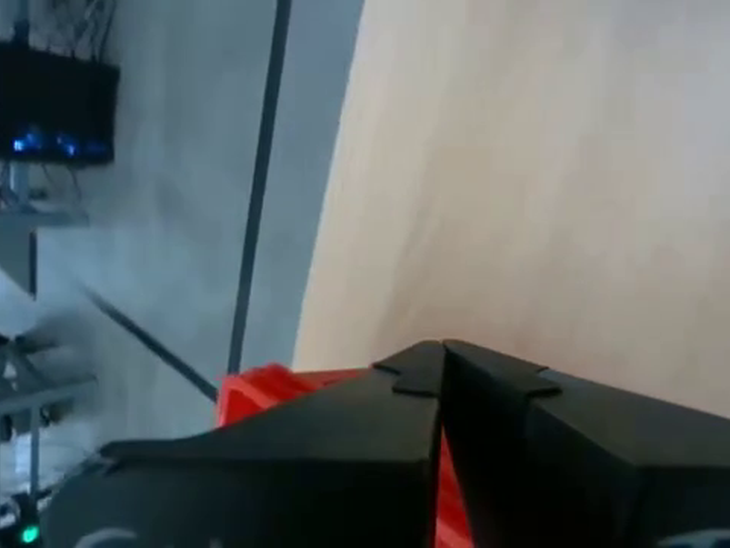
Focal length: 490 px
the point at (367, 259) camera range (inches): 9.4
depth of the point at (639, 373) (inches): 6.3
spatial distance the point at (148, 38) to the point at (367, 259) (inches): 81.6
